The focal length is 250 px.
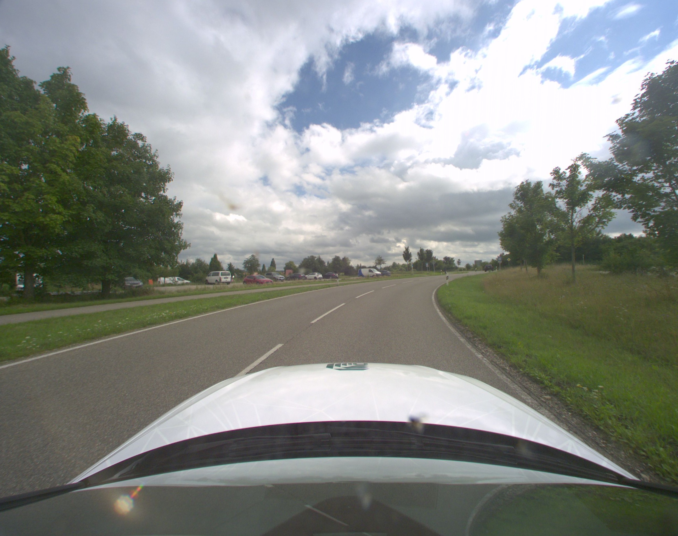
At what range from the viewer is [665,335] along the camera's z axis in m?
5.05

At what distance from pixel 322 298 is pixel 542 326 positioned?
8.43 meters

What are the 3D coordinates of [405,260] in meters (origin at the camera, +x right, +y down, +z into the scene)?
(17.80, -1.75, 73.76)

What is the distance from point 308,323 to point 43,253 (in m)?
12.8

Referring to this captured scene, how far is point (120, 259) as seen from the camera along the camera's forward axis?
13.6 meters

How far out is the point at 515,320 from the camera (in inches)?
297

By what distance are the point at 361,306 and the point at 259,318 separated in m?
4.00

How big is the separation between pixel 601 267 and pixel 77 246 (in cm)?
3125

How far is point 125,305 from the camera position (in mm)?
11218

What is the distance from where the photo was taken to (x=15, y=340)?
5439 millimetres

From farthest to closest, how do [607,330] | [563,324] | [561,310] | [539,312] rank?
1. [539,312]
2. [561,310]
3. [563,324]
4. [607,330]

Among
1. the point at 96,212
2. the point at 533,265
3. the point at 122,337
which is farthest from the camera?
the point at 533,265

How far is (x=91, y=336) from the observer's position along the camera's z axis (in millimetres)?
5421

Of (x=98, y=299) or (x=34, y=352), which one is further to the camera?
(x=98, y=299)

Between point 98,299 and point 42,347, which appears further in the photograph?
point 98,299

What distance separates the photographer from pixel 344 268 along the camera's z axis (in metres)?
72.5

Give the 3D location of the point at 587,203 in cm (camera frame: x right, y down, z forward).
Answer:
(1243, -316, 1295)

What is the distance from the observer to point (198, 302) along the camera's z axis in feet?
40.4

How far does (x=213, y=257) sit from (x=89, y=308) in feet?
202

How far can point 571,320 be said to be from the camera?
703 cm

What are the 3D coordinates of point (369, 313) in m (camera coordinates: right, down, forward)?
(0.86, 1.57, 8.52)

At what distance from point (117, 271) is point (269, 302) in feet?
29.7

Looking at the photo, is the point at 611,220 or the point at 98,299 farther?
the point at 98,299
